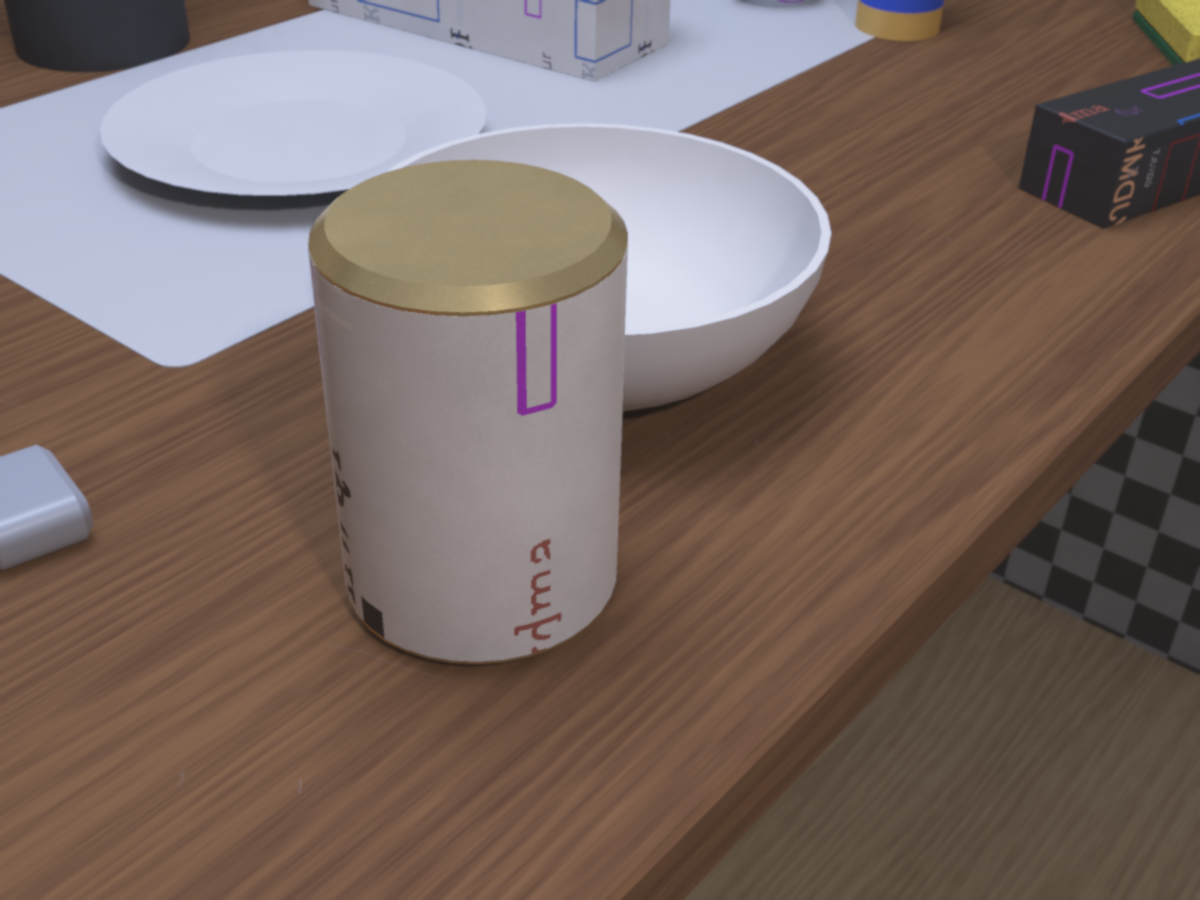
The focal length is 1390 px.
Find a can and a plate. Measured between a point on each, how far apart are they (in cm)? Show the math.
Can: pixel (473, 403), depth: about 30.7 cm
Plate: pixel (288, 121), depth: about 63.7 cm
Offset in the image plane: about 18.1 cm
Depth offset = 63.7 - 30.7 = 33.0 cm
Distance = sqrt(offset in the image plane^2 + depth offset^2) = sqrt(18.1^2 + 33.0^2) = 37.6 cm
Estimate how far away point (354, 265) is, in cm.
30.2
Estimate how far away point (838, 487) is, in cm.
42.4
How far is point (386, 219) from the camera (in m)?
0.320
